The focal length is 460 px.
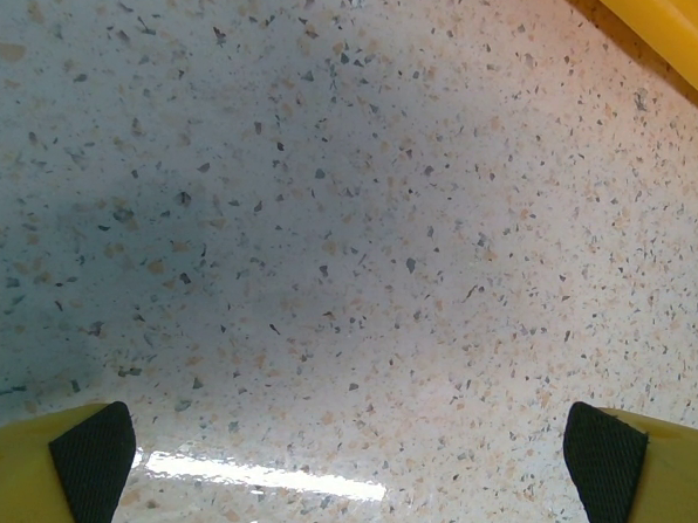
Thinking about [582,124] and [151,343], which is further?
[582,124]

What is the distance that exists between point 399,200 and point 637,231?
10.8cm

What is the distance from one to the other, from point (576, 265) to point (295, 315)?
10.7 cm

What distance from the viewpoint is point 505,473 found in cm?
16.0

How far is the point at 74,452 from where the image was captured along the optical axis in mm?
74

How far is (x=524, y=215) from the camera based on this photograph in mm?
154

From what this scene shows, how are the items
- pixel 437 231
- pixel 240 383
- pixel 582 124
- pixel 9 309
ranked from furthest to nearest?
1. pixel 582 124
2. pixel 437 231
3. pixel 240 383
4. pixel 9 309

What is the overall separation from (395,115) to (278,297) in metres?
0.06

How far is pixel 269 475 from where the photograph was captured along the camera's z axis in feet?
0.41

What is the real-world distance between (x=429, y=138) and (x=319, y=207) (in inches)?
1.61

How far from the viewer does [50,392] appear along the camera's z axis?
0.10 metres

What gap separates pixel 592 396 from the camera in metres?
0.17

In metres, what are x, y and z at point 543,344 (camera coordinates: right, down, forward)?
(0.070, 0.030, 0.163)

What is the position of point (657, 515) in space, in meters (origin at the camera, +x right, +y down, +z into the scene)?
(0.046, 0.038, 0.067)

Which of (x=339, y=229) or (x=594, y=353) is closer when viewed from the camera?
(x=339, y=229)

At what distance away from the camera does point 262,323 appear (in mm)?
121

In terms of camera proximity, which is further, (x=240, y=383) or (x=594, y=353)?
(x=594, y=353)

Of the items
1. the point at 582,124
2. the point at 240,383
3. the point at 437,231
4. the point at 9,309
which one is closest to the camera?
the point at 9,309

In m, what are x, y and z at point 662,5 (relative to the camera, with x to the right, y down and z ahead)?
(0.086, -0.070, 0.125)

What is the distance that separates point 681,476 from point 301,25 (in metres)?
0.12

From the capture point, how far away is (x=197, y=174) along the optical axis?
11.1 cm

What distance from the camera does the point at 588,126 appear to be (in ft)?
0.53

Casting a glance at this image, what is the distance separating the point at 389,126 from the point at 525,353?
9.1cm
